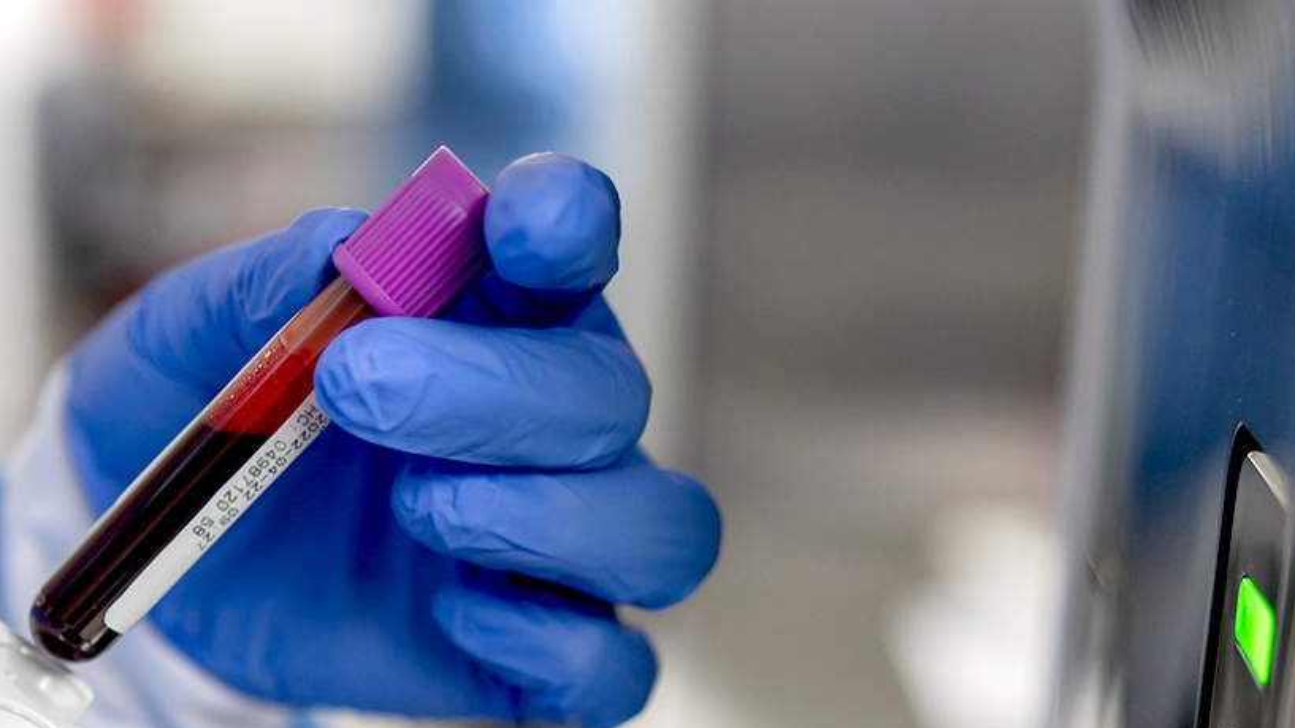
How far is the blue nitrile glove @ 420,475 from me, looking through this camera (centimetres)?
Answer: 29.6
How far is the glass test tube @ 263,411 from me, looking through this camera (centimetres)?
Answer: 27.7
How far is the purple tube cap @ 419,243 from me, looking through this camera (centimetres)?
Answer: 26.6
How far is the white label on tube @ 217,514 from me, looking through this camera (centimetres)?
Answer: 27.3
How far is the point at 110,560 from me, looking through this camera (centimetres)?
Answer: 28.0
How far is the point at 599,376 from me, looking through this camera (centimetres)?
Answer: 28.9
